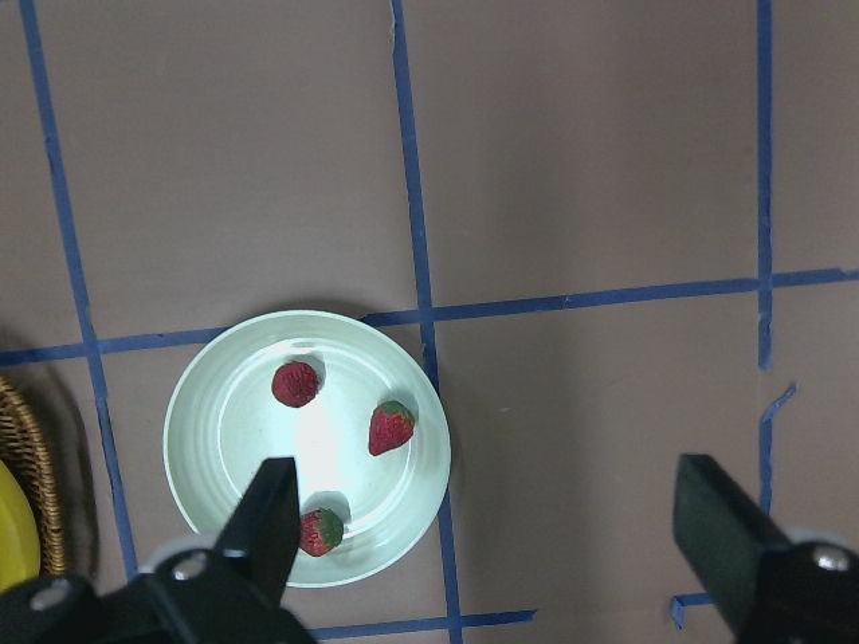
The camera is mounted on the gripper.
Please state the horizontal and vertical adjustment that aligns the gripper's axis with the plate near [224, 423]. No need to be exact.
In gripper coordinates, pointing the fingers straight at the plate near [224, 423] calls for a shift of 17 centimeters to the left and 9 centimeters down.
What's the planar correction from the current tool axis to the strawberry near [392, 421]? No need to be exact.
In the gripper's frame, pointing the fingers straight at the strawberry near [392, 421] calls for a shift of 5 centimeters to the left and 8 centimeters down.
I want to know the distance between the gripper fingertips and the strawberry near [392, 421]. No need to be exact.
Right now, the strawberry near [392, 421] is 27 centimeters from the gripper tips.
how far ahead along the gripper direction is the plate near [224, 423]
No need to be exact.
Moving straight along its axis, the tool tip reaches the level of the plate near [224, 423] after 27 centimeters.
